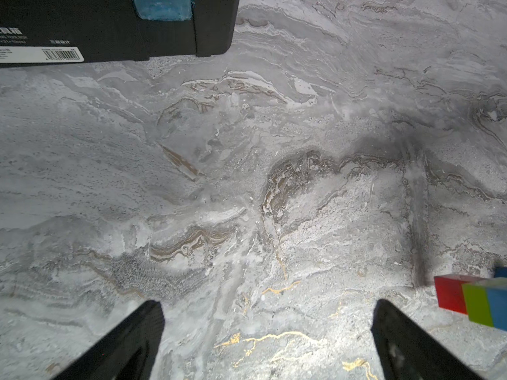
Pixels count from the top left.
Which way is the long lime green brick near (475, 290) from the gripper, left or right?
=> Right.
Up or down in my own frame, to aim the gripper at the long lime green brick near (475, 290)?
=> Down.
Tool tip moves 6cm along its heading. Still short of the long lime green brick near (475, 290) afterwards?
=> Yes.
